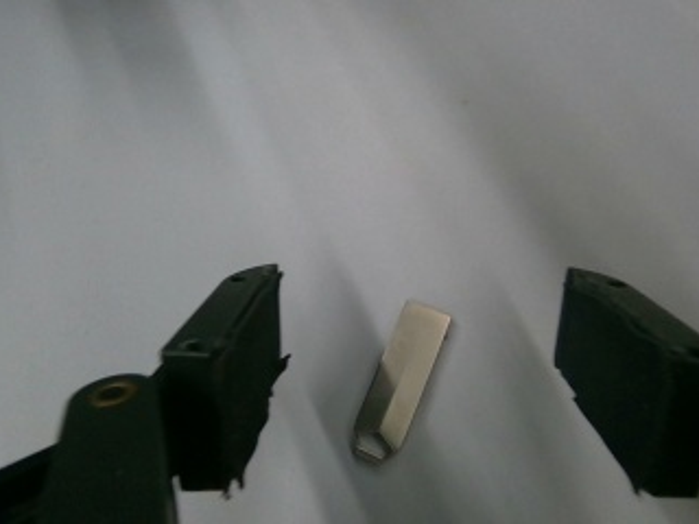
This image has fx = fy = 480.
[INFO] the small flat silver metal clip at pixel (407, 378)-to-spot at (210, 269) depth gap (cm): 2
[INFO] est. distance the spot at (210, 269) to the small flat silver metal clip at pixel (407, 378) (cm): 6
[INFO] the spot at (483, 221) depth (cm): 13
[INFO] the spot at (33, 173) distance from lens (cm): 15
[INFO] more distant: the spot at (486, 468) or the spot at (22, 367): spot at (22, 367)
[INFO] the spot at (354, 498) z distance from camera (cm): 11
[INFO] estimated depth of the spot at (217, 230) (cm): 14
